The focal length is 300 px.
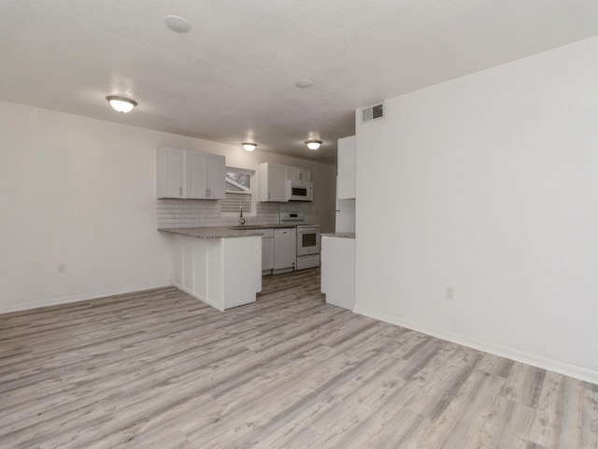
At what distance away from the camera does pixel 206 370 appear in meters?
2.37

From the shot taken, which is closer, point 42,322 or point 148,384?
point 148,384

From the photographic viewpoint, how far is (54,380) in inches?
87.7

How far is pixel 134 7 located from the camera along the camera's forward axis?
1903 mm

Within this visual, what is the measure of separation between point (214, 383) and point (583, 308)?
283cm

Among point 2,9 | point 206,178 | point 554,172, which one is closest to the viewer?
point 2,9

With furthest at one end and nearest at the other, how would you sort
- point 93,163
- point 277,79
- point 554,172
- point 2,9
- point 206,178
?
point 206,178 → point 93,163 → point 277,79 → point 554,172 → point 2,9

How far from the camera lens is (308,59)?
253cm

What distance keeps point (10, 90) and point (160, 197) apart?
2.10 metres

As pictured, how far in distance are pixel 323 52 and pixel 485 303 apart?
2.60 meters

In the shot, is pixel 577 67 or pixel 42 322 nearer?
pixel 577 67

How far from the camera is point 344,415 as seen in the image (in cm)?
184

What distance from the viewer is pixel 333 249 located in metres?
4.07

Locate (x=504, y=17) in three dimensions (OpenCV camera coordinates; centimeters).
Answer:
(135, -136, 197)

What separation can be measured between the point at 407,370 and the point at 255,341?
1387 millimetres

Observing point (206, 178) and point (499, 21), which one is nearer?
point (499, 21)

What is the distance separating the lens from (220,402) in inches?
77.6

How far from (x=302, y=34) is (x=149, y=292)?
13.8 feet

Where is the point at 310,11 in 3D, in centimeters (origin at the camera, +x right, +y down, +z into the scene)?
(8, -137, 193)

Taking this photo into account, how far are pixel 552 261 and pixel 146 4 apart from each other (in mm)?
3455

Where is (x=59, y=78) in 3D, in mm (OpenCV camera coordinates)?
(-2360, -1440, 2943)

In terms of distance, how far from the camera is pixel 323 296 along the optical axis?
447 cm

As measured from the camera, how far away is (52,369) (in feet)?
7.84
